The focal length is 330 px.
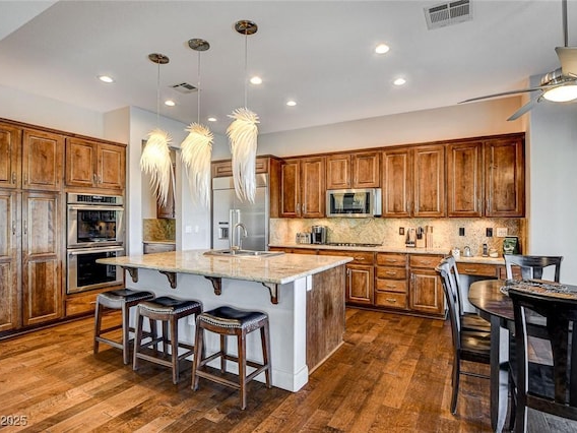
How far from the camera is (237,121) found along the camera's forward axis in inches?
119

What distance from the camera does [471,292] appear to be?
2449 millimetres

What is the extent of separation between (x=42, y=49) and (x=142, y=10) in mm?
1424

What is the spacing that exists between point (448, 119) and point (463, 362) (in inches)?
136

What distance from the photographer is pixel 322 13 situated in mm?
2673

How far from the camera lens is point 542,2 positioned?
2516 mm

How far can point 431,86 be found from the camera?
4146 mm

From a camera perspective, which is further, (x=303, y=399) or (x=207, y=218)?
(x=207, y=218)

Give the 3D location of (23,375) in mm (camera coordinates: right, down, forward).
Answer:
(-2269, 1366, 2907)

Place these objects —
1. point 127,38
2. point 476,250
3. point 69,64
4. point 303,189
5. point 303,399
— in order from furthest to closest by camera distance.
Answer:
point 303,189, point 476,250, point 69,64, point 127,38, point 303,399

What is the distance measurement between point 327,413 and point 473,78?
3.86 meters

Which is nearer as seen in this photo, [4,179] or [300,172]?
[4,179]

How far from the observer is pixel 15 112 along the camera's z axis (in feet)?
14.4

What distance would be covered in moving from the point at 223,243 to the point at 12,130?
3.27 meters

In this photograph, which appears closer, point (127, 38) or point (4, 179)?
point (127, 38)

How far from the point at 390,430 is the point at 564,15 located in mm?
3111

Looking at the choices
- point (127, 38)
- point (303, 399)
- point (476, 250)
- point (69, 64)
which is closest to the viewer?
point (303, 399)

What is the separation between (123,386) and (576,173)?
5.02 metres

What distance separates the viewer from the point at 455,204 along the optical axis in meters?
4.60

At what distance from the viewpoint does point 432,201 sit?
15.6 feet

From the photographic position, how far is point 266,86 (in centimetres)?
421

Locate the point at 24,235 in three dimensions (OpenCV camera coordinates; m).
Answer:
(-3.07, 0.22, 3.95)

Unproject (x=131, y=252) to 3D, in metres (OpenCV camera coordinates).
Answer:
(-2.33, 0.54, 5.02)
